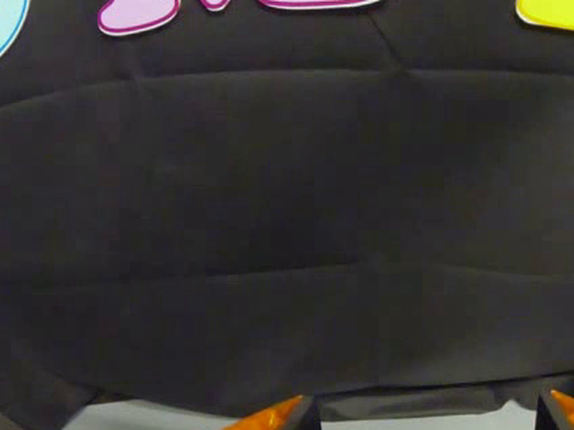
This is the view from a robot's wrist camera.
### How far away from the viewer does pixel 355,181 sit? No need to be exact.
57 cm

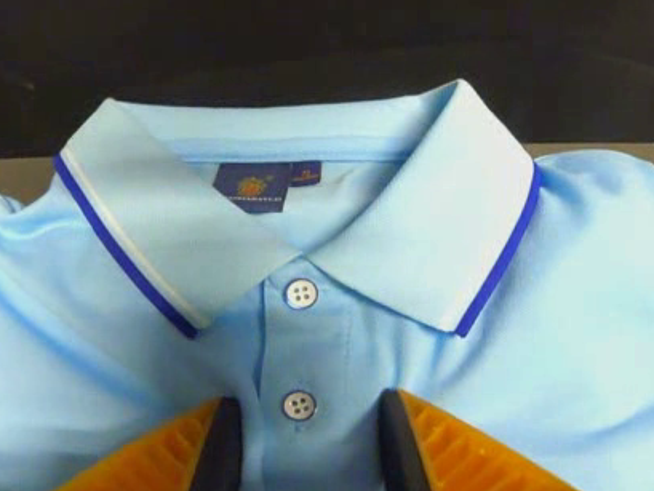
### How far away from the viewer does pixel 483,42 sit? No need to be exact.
66 cm

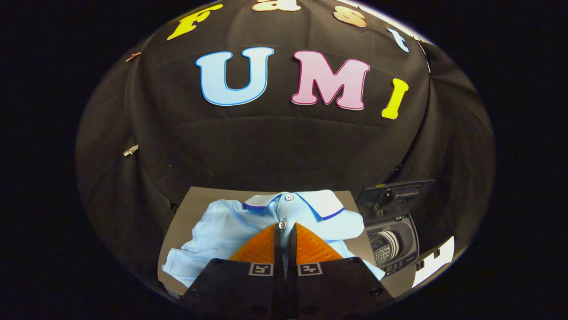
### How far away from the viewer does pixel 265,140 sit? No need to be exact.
66 cm

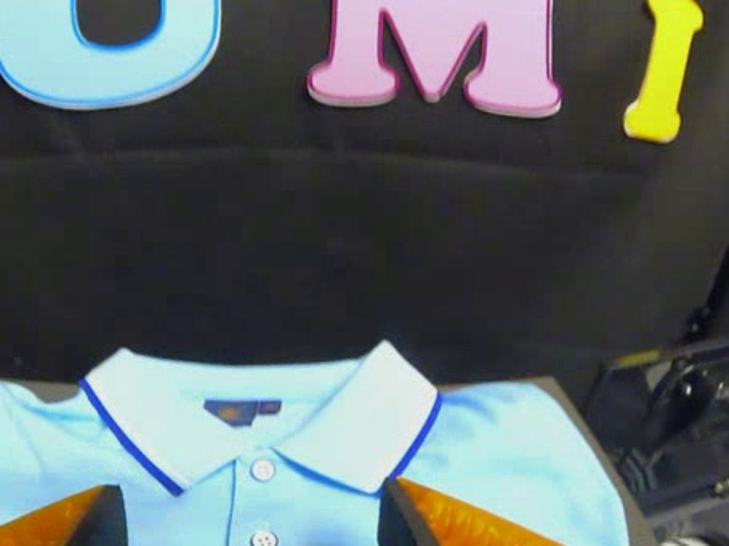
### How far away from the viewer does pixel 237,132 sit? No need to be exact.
58 cm

